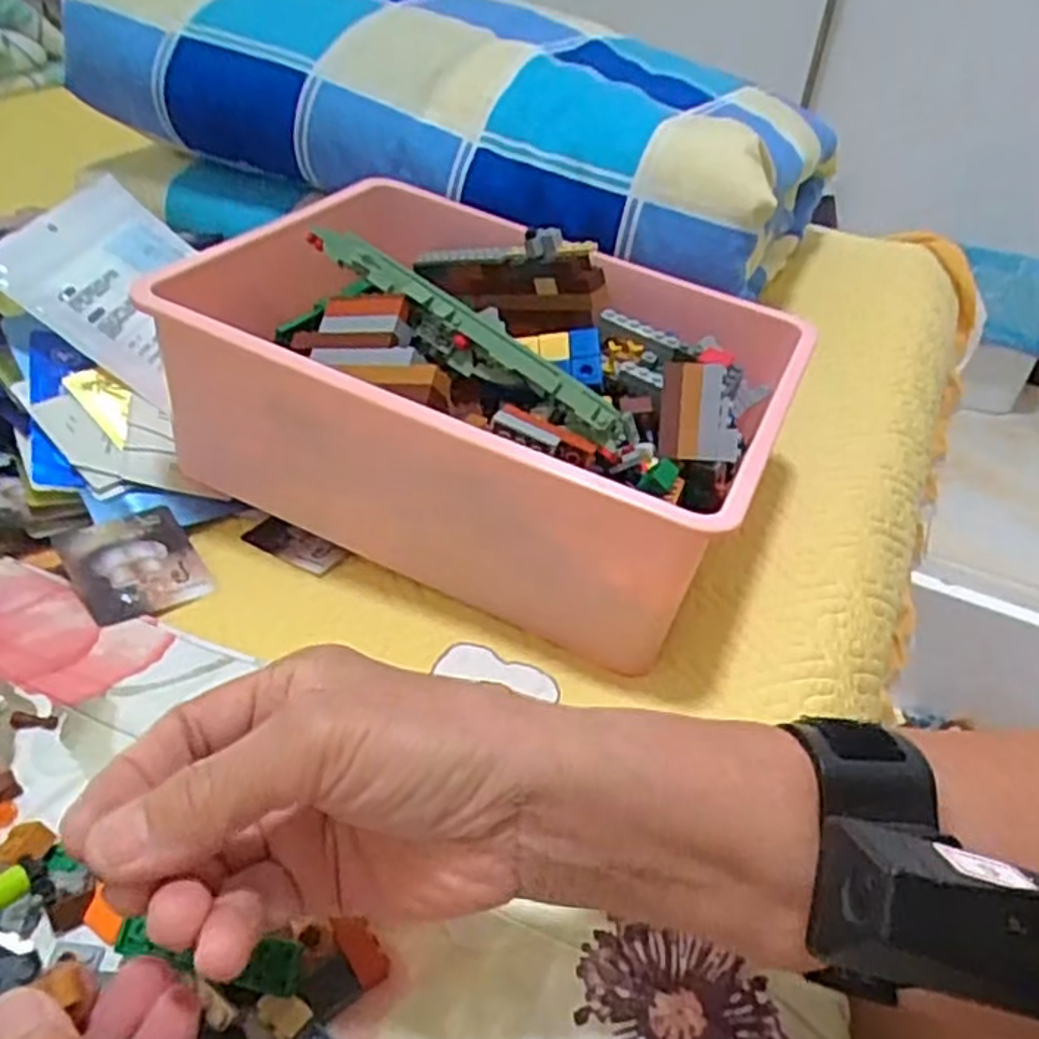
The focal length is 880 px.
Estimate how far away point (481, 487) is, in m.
0.429
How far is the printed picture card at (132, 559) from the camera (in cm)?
44.8
